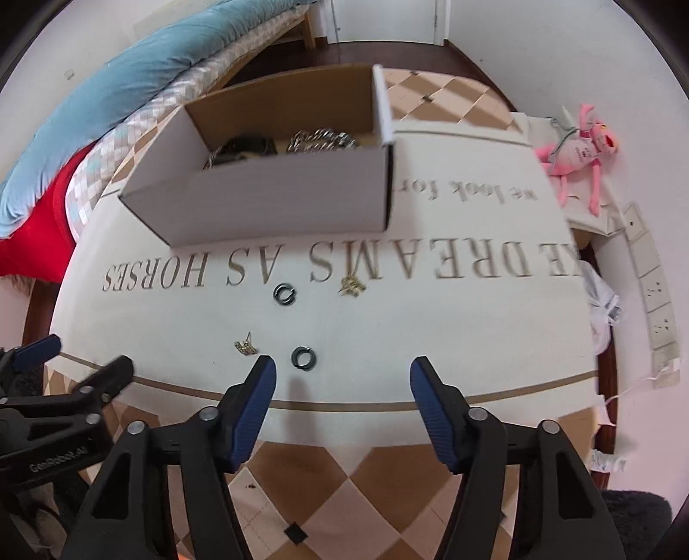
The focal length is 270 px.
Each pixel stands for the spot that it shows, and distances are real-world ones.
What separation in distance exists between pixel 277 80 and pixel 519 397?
28.5cm

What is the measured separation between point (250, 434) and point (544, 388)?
0.536 ft

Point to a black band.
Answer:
(246,149)

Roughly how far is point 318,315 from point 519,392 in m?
0.131

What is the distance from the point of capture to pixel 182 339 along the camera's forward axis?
15.8 cm

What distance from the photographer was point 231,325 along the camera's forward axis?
15.8 cm

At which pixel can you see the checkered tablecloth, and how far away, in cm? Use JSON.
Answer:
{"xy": [366, 496], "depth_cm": 11.3}

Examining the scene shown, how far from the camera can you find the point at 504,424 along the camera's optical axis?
0.069 m

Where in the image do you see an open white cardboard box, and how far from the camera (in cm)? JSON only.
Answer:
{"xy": [276, 203], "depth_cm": 14.5}

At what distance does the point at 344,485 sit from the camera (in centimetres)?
11.7

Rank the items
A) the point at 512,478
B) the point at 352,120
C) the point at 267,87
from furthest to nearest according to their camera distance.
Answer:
the point at 352,120
the point at 267,87
the point at 512,478

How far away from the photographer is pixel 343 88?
0.557ft

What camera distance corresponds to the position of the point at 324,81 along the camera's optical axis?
164mm

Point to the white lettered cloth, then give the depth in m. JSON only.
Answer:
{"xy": [431, 328], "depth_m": 0.145}

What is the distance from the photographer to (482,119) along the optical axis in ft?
0.708

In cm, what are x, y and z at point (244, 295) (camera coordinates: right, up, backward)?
(-6.3, -0.1, -16.5)

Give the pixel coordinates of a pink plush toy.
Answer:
(577,151)

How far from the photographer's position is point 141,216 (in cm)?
14.6

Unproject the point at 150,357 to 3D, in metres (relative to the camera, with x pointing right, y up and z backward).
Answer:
(-0.141, -0.047, -0.155)

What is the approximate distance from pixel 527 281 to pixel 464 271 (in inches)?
1.90

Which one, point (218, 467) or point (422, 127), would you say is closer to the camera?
point (218, 467)

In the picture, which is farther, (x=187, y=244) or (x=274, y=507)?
(x=187, y=244)
